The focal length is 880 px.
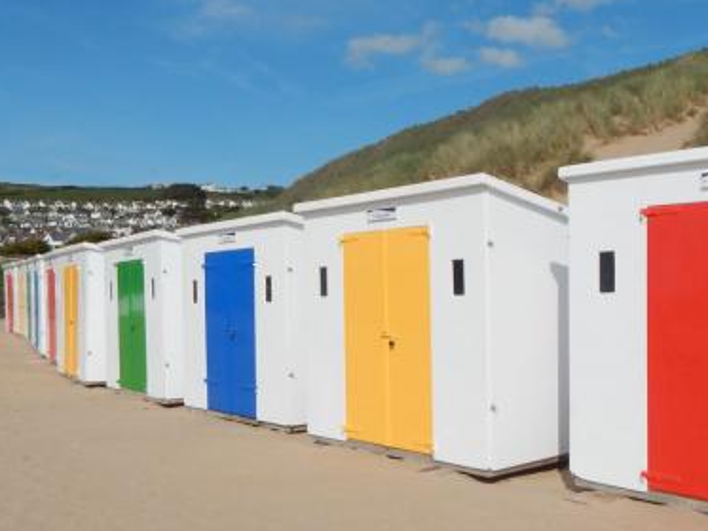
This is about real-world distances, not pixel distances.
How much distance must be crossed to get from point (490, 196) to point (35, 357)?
55.9 ft

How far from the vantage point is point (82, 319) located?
15400 mm

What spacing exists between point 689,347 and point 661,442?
0.68 meters

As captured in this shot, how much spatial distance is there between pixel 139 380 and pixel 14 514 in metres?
6.85

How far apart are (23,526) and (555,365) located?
4334 mm

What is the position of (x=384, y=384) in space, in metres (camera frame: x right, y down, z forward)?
(0.28, 1.08, 7.90)

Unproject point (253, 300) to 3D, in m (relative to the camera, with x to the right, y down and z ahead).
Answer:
(-1.14, 0.40, 10.01)

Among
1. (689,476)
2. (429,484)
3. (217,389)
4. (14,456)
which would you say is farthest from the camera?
(217,389)

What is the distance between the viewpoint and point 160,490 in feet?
23.3

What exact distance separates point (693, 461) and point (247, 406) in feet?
19.2

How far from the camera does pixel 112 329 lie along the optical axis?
47.2ft

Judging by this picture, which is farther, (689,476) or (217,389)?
(217,389)

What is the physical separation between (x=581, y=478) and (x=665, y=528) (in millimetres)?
993

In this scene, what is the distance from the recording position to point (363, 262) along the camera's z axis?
818 centimetres

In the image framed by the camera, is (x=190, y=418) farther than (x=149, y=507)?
Yes

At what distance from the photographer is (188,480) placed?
24.3 ft

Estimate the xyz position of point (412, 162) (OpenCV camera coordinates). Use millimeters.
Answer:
(1738, -3034, 25838)

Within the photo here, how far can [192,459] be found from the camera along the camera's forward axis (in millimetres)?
8304

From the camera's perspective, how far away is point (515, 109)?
42.2 meters

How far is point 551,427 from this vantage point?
736 centimetres

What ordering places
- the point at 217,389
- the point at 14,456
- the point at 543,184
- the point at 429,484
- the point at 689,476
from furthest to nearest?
the point at 543,184, the point at 217,389, the point at 14,456, the point at 429,484, the point at 689,476

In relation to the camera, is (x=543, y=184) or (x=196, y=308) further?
(x=543, y=184)

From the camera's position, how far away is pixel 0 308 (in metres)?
45.7
